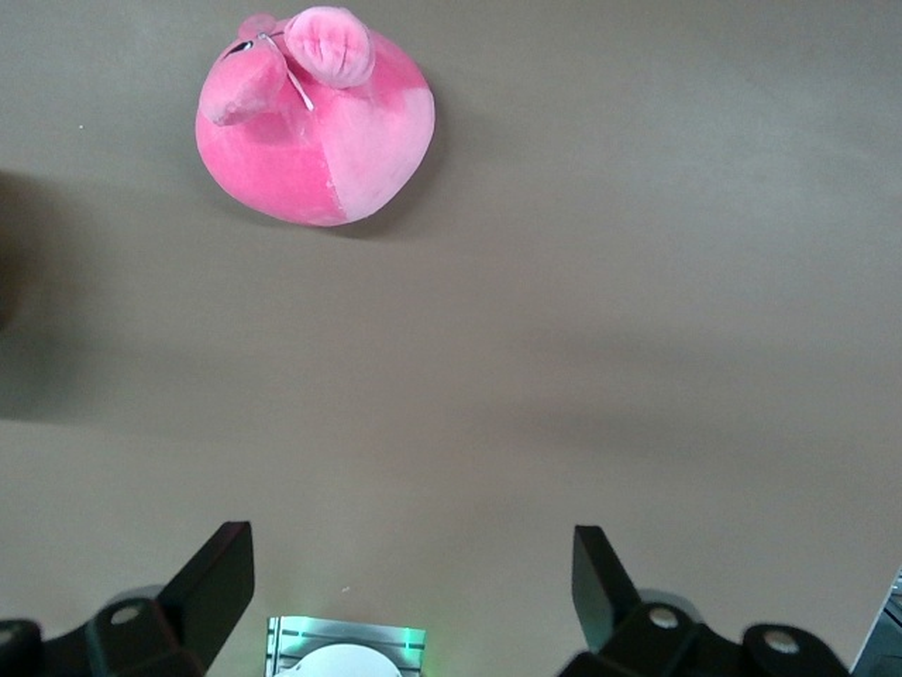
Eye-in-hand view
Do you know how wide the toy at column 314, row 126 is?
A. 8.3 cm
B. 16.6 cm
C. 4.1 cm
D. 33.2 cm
B
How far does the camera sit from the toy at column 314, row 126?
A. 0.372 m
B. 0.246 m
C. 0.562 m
A
